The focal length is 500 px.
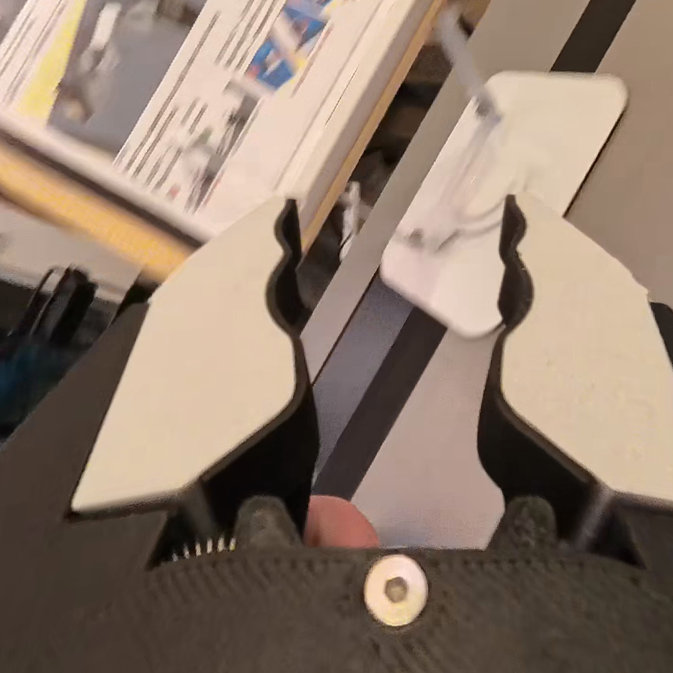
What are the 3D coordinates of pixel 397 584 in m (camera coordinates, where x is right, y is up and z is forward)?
(0.007, -0.024, 0.057)

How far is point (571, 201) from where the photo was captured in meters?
0.337

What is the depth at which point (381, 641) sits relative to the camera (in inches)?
2.04

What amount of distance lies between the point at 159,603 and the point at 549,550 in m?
0.040

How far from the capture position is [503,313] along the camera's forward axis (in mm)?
104

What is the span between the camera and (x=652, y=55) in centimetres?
31.1

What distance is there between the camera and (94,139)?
1.042ft

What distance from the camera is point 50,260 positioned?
372.0 centimetres

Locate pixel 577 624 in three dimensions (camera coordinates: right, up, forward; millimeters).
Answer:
(23, -26, 50)

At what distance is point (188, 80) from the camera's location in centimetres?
30.1

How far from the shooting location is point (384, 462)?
41.8cm

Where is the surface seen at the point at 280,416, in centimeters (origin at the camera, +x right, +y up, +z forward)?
(-0.7, -1.0, 7.5)

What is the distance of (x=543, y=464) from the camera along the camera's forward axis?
6.7cm
